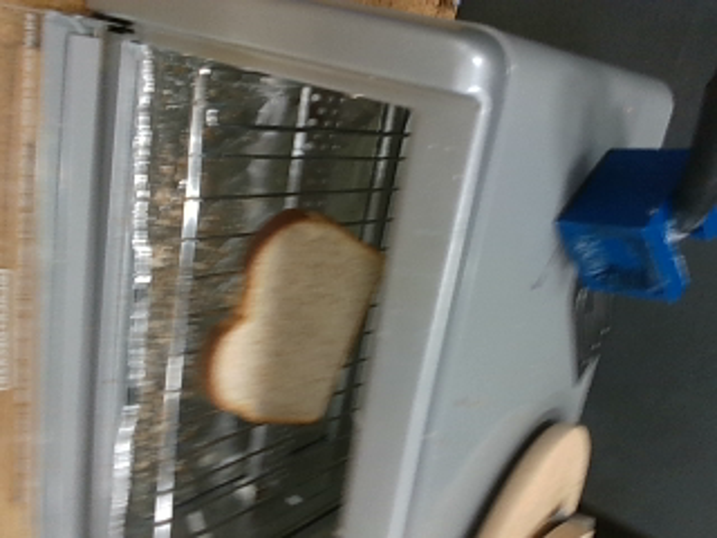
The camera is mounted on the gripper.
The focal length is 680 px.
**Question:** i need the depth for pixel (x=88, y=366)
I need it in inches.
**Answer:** It's 13 in away.

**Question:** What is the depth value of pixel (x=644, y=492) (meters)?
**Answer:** Its depth is about 0.54 m.

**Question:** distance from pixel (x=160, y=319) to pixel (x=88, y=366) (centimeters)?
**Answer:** approx 4 cm

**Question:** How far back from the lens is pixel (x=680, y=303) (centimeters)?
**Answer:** Pixel (x=680, y=303) sits about 51 cm away.

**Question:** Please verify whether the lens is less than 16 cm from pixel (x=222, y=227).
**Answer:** no

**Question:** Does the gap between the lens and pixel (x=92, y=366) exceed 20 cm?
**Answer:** yes

